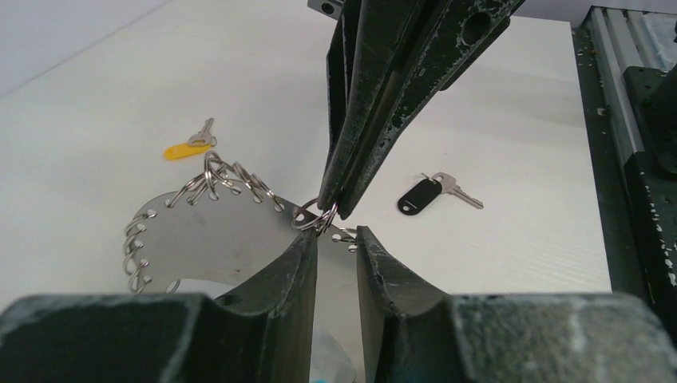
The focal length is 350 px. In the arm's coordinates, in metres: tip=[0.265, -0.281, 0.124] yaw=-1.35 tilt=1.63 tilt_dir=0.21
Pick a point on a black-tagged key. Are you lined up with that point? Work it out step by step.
Black-tagged key: pixel (426, 191)
Spot straight below the gripper: (336, 234)
Offset right in the picture ≈ 0.076 m
Offset up in the picture ≈ 0.125 m
Picture right, in the arm's axes = (cos(yaw), sin(yaw)) = (cos(-1.35), sin(-1.35)) = (0.219, -0.976)
Picture up, in the arm's axes = (-sin(yaw), cos(yaw)) = (0.976, 0.219)
Move = offset right × picture right + offset up × picture up = 0.076 × (0.219, -0.976) + 0.125 × (0.976, 0.219) = (0.139, -0.047) m
Target = tip + move = (0.265, -0.281) + (0.139, -0.047) = (0.404, -0.328) m
Length of the move = √(0.139² + (-0.047)²) = 0.147 m
Lined up (within 0.02 m)? 0.147 ≥ 0.02, so no
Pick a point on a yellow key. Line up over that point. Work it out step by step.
Yellow key: pixel (182, 151)
Spot straight below the gripper: (336, 234)
Offset right in the picture ≈ -0.167 m
Offset up in the picture ≈ 0.189 m
Picture right, in the arm's axes = (cos(yaw), sin(yaw)) = (cos(-1.35), sin(-1.35)) = (0.219, -0.976)
Picture up, in the arm's axes = (-sin(yaw), cos(yaw)) = (0.976, 0.219)
Move = offset right × picture right + offset up × picture up = -0.167 × (0.219, -0.976) + 0.189 × (0.976, 0.219) = (0.148, 0.204) m
Target = tip + move = (0.265, -0.281) + (0.148, 0.204) = (0.413, -0.077) m
Length of the move = √(0.148² + 0.204²) = 0.252 m
Lined up already (within 0.02 m)? 0.252 ≥ 0.02, so no
